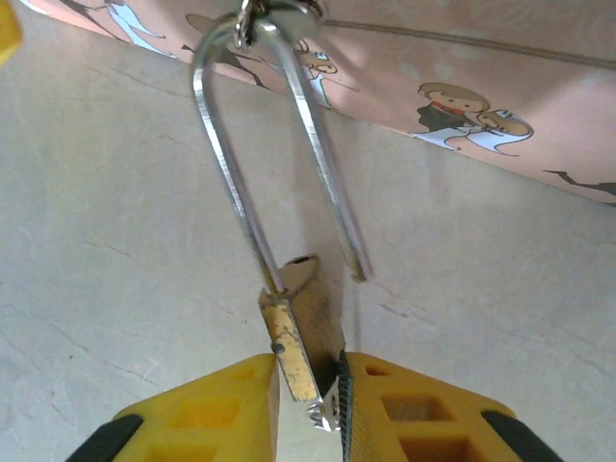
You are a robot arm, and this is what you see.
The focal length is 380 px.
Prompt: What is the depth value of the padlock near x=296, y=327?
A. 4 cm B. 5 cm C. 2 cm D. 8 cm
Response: D

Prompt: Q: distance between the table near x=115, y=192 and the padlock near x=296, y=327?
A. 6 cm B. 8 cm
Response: B

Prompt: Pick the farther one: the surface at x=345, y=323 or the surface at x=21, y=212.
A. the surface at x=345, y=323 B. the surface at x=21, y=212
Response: B

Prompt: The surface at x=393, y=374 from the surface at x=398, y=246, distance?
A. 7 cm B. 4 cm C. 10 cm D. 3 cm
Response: B

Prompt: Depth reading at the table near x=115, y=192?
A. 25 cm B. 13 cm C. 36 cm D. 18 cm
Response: B

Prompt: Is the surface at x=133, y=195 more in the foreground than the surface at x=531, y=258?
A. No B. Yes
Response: A

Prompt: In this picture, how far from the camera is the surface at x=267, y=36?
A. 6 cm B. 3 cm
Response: A

